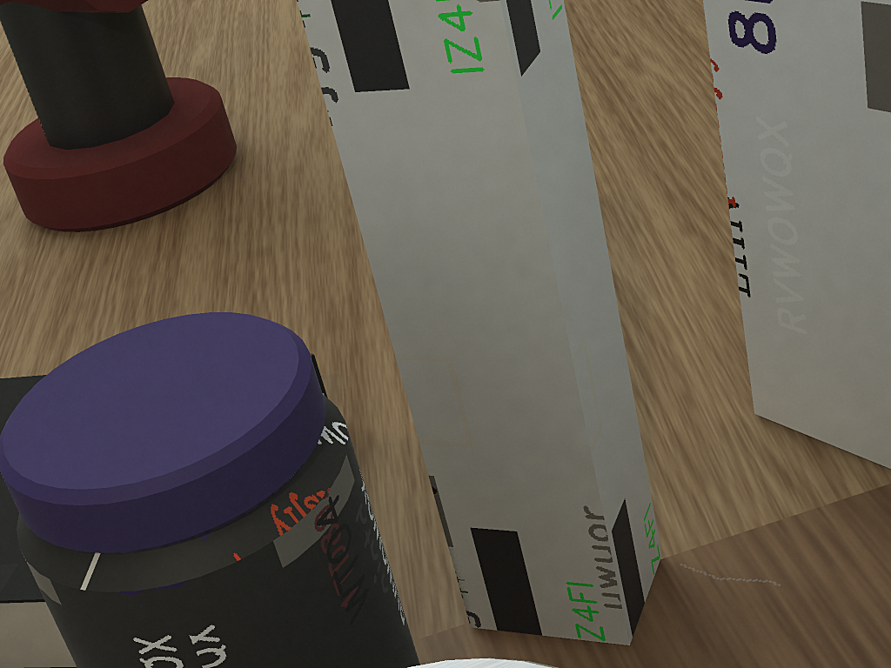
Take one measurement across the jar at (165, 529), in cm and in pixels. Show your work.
Real size ≈ 6.5 cm
Endpoints: (31, 571), (360, 470)
Apparent size = √((360 − 31)² + (571 − 470)²) = 344 px
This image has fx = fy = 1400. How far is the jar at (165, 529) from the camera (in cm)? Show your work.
Depth = focal length × real size ÷ apparent size = 1400 × 6.5 ÷ 344 = 26.5 cm
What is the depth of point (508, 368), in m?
0.33
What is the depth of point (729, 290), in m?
0.51
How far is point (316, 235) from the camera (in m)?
0.62
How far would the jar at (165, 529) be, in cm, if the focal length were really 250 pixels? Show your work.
Depth = focal length × real size ÷ apparent size = 250 × 6.5 ÷ 344 = 4.7 cm
